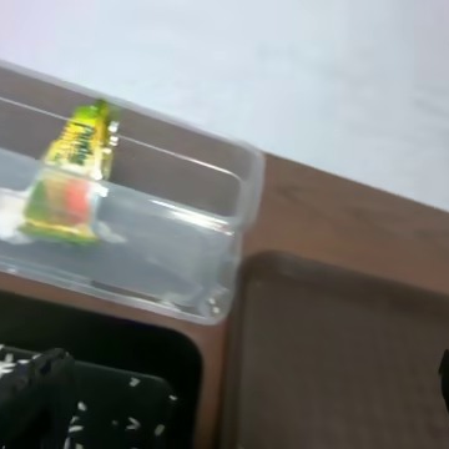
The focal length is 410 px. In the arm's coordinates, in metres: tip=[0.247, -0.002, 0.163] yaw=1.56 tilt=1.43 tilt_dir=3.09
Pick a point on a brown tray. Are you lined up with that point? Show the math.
Brown tray: pixel (342, 337)
Where the gripper would land, going straight down: below the image
Offset right in the image ≈ 0.133 m
Offset up in the image ≈ 0.176 m
Image right, in the arm's axes = (cos(yaw), sin(yaw)) = (cos(1.56), sin(1.56)) = (0.011, 1.000)
Image up, in the arm's axes = (-sin(yaw), cos(yaw)) = (-1.000, 0.011)
Move = offset right * image right + offset up * image up = 0.133 * (0.011, 1.000) + 0.176 * (-1.000, 0.011) = (-0.175, 0.135) m
Target = tip + move = (0.247, -0.002) + (-0.175, 0.135) = (0.072, 0.133) m
Length of the move = sqrt((-0.175)^2 + 0.135^2) = 0.221 m
Lined up (within 0.02 m)? 0.221 >= 0.02, so no
